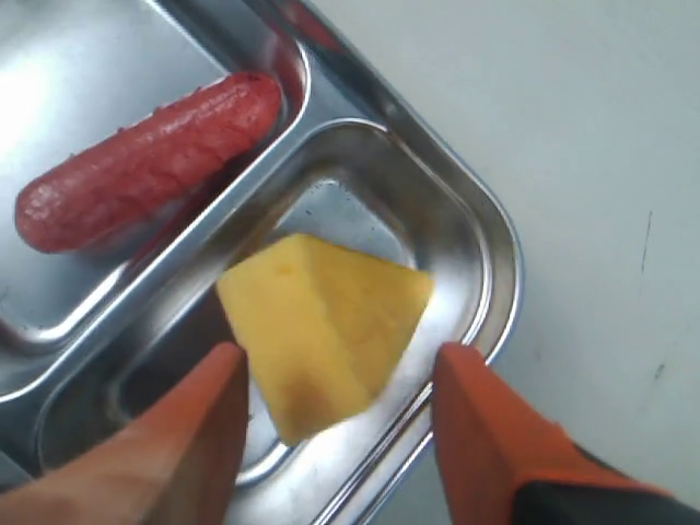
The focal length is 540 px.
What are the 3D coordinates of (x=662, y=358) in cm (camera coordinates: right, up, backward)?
(13.8, -5.3, -24.0)

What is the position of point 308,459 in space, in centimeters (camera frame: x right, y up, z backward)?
(-1.5, -8.4, -20.7)

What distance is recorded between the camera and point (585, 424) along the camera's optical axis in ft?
0.759

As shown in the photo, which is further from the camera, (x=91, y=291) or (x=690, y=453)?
(x=690, y=453)

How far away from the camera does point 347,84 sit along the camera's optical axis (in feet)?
0.511

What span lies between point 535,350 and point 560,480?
16.8cm

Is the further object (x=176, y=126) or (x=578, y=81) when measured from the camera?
(x=578, y=81)

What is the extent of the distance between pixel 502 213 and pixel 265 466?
130 millimetres

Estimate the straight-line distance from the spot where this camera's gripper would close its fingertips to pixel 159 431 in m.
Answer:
0.049

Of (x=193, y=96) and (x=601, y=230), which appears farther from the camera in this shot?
(x=601, y=230)

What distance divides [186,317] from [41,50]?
0.359 ft

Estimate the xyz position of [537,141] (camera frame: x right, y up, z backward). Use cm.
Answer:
(8.2, 4.2, -23.4)

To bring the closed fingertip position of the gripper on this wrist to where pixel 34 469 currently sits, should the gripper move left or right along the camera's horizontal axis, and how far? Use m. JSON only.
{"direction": "left", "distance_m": 0.081}

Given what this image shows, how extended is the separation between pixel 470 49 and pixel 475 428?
0.182 meters

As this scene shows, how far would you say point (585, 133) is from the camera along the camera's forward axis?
0.239 metres

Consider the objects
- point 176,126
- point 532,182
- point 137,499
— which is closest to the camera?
point 137,499

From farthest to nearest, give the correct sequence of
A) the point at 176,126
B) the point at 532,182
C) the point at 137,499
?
the point at 532,182 → the point at 176,126 → the point at 137,499

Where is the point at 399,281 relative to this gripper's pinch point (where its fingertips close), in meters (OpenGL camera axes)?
(0.016, 0.019, -0.044)

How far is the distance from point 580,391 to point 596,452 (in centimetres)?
2.7

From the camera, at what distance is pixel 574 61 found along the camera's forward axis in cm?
24.0

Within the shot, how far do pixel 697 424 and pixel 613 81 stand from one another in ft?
0.517

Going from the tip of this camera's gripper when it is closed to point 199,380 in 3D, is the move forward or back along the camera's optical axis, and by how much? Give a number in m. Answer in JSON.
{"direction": "back", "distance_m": 0.024}

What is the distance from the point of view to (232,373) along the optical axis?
0.100 m

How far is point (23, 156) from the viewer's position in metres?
0.192

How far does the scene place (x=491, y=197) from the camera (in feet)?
0.494

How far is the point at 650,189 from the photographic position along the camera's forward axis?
244 mm

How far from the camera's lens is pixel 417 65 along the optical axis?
22.5 centimetres
